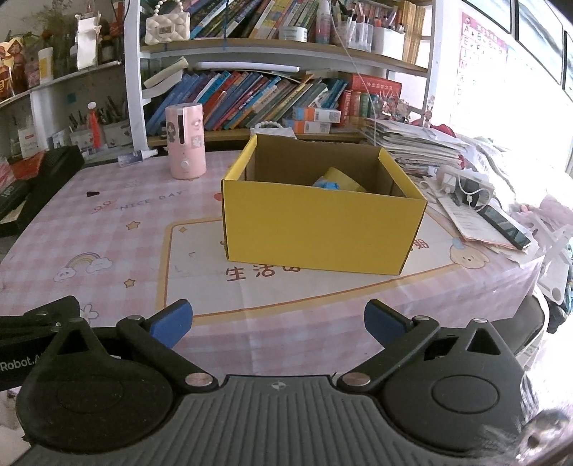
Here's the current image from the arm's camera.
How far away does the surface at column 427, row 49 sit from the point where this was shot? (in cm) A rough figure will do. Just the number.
68
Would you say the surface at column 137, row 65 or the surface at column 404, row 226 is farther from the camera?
surface at column 137, row 65
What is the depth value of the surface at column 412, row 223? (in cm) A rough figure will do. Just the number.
29
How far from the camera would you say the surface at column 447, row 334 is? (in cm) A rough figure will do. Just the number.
7
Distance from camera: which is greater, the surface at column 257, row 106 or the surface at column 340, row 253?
surface at column 257, row 106
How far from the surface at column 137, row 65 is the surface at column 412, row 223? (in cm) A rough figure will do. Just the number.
73
